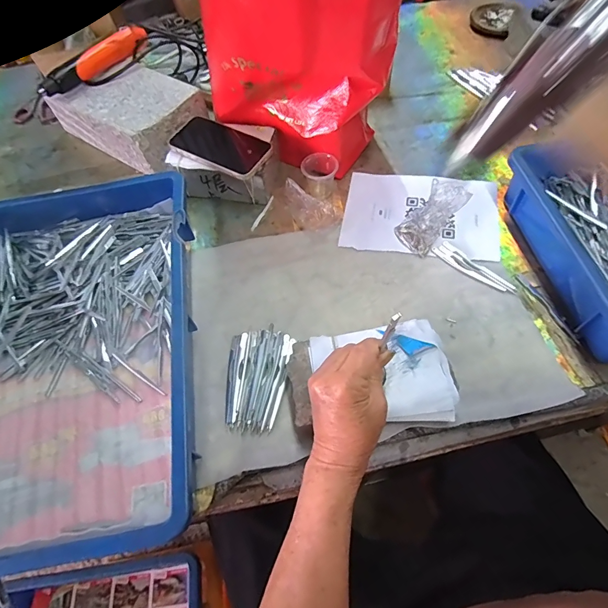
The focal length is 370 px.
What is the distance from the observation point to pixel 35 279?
47.0 cm

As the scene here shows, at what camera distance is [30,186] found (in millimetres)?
595

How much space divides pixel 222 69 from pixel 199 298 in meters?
0.294

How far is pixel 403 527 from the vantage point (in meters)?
0.783

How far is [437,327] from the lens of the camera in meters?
0.437

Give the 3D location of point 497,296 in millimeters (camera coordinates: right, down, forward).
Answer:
(238, -9, 452)

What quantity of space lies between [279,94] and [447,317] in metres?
0.374

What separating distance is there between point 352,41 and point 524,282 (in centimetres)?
34.5

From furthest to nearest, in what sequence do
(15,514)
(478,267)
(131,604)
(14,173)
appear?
(14,173) > (131,604) > (478,267) > (15,514)

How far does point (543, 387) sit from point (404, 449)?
16.3 centimetres

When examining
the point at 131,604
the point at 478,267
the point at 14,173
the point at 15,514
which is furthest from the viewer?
the point at 14,173

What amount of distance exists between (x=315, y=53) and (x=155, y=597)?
0.755 meters

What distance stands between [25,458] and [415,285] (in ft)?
1.561

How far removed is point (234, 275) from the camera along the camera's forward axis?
1.617ft

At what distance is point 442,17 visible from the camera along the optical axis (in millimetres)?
773

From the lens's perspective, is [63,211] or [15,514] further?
[63,211]

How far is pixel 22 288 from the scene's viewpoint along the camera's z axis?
18.06 inches

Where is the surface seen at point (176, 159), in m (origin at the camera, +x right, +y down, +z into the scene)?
(-0.181, -0.205, 0.522)

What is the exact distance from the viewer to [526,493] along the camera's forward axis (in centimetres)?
41.7

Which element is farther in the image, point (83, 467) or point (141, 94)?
point (141, 94)

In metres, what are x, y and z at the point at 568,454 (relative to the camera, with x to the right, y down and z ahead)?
(0.592, 0.338, 0.825)

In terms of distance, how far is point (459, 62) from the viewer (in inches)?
27.43

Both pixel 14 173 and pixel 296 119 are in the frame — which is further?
pixel 14 173
